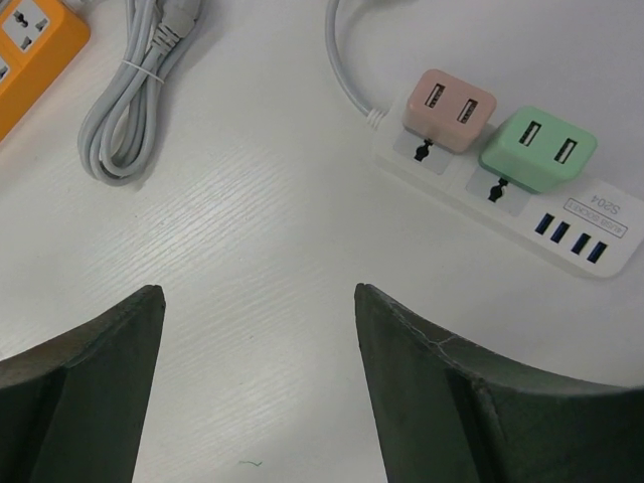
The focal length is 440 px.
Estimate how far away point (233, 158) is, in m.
0.327
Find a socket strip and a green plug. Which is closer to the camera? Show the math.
Socket strip: at (582, 225), depth ≈ 24.7 cm
Green plug: at (537, 153), depth ≈ 21.2 cm
Comparison: 21.2 < 24.7
Closer to the camera: green plug
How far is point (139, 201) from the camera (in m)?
0.344
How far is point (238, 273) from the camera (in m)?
0.324
